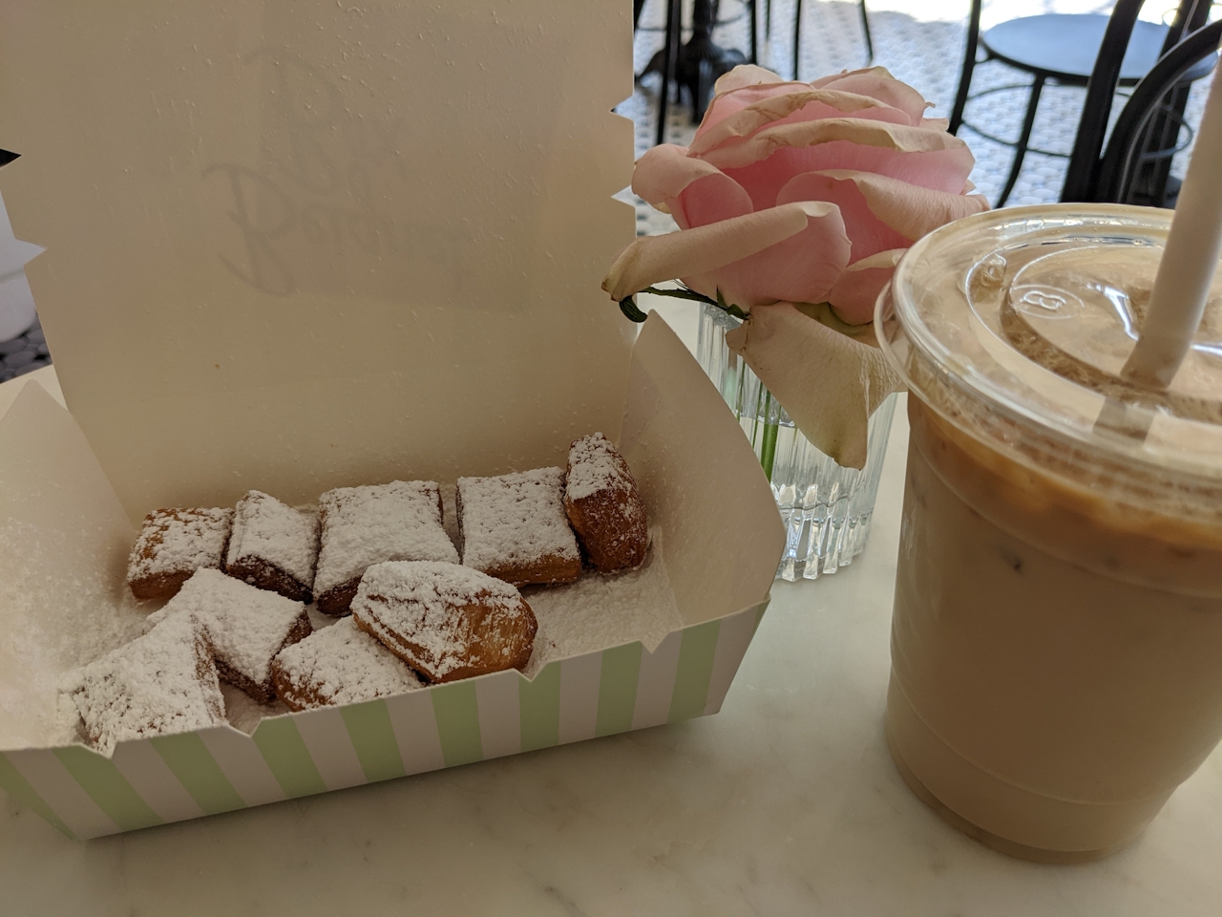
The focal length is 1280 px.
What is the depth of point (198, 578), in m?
0.35
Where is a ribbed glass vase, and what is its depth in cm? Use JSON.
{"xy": [797, 462], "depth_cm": 36.4}
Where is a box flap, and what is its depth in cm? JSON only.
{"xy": [698, 480], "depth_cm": 36.5}
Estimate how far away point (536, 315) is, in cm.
39.2
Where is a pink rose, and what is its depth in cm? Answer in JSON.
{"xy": [798, 191], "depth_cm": 30.7}
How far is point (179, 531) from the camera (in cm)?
36.9
